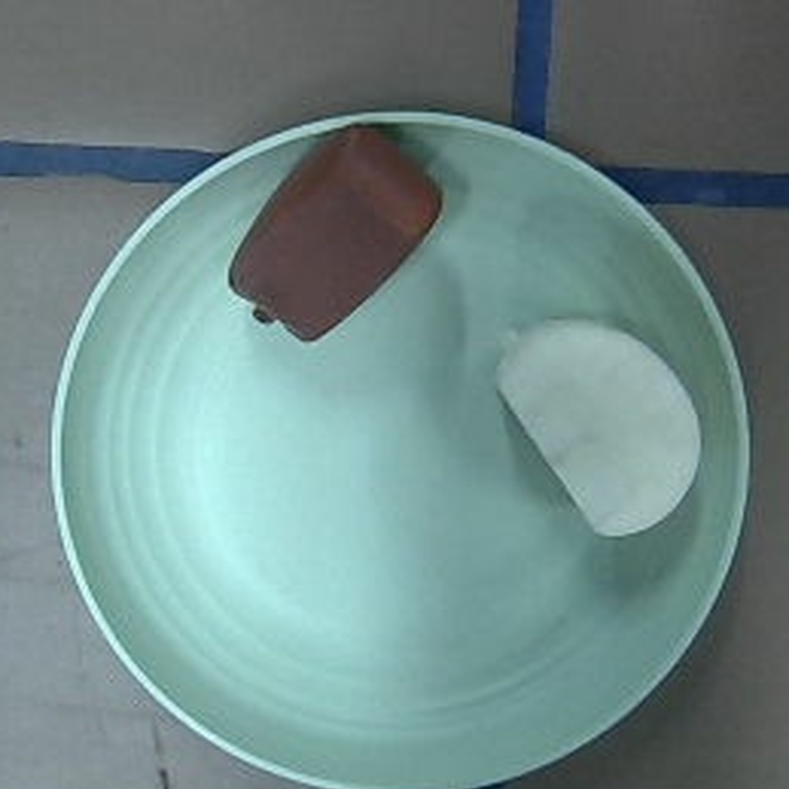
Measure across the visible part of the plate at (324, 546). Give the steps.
True size ≈ 19.9 cm
Opposite edges: (53, 453), (747, 453)
Size in pixels = 747 - 53 = 694 px
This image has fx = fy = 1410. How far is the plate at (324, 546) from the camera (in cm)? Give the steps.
Depth = focal length × true size / size in pixels = 1410 × 19.9 / 694 = 40.4 cm
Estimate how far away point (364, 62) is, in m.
0.41
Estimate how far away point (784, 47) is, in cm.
40.4
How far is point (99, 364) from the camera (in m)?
0.41
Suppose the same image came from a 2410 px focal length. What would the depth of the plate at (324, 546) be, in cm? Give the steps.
Depth = focal length × true size / size in pixels = 2410 × 19.9 / 694 = 69.1 cm
